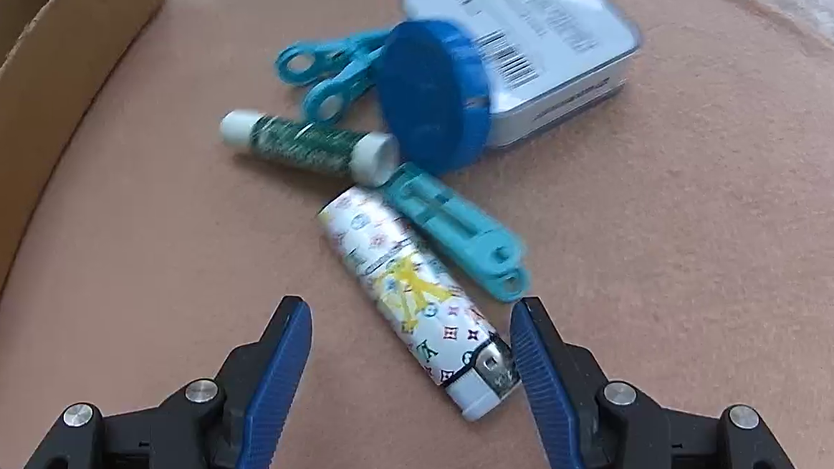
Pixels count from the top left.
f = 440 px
* **the patterned tube at column 433, row 316 aperture needed:** 2.3 cm
* **measured distance the blue lid at column 433, row 87 to the patterned tube at column 433, row 316:** 6.6 cm
* **the patterned tube at column 433, row 316 depth estimate:** 12.2 cm
